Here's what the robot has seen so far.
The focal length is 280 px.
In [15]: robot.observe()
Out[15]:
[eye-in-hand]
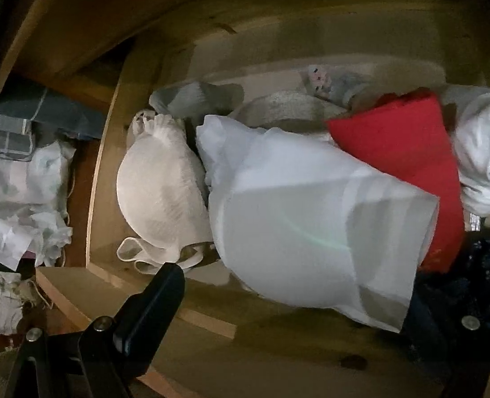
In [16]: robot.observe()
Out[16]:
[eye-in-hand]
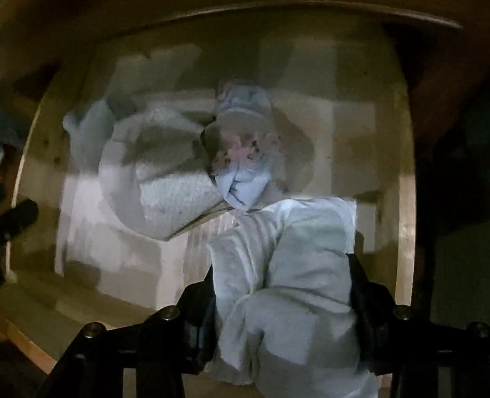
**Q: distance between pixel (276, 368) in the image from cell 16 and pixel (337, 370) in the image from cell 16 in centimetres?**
1.9

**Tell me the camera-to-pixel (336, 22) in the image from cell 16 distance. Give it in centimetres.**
21.4

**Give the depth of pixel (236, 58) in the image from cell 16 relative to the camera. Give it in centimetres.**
25.7

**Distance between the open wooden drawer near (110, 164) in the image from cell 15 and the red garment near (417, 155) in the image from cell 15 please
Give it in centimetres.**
27.9

